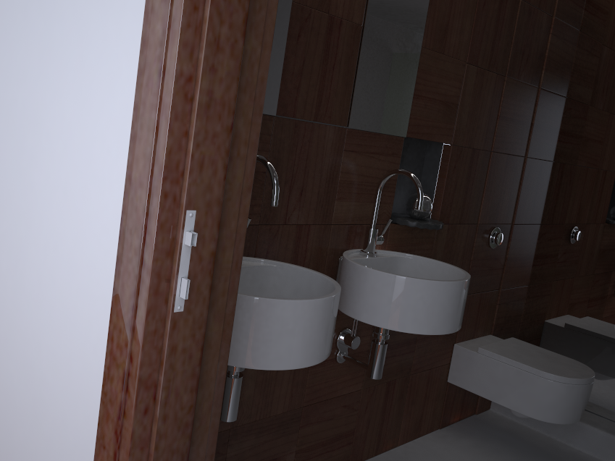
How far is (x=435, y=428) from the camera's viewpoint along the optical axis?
2906 millimetres

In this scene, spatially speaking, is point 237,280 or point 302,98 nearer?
point 237,280

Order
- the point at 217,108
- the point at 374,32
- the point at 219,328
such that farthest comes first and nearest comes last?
the point at 374,32 > the point at 219,328 > the point at 217,108

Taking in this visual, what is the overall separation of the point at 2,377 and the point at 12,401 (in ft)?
0.21

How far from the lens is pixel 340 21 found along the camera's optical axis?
192 cm

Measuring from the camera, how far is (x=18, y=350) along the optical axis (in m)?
1.23

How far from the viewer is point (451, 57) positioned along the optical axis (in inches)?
94.0

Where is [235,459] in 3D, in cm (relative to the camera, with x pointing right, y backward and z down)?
(-22, -202, 71)

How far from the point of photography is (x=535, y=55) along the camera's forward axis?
9.24 ft

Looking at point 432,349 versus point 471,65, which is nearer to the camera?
point 471,65

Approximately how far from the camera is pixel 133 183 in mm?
841

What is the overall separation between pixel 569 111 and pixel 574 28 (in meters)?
0.39

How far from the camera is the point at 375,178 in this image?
2.21 metres

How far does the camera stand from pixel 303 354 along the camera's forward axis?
1.49m

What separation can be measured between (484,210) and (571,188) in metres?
0.61

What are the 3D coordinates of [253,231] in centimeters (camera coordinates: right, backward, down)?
(-16, -186, 0)

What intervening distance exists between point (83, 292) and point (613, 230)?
263cm

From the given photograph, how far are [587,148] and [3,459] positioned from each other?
2755 mm

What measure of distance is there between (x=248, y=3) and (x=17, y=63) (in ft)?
2.05

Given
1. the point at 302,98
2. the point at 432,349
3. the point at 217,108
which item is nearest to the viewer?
the point at 217,108

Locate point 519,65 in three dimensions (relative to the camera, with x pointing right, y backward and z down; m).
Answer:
(0.91, -2.74, -0.71)

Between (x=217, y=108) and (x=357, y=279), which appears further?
(x=357, y=279)

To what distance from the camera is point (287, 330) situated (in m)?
1.46
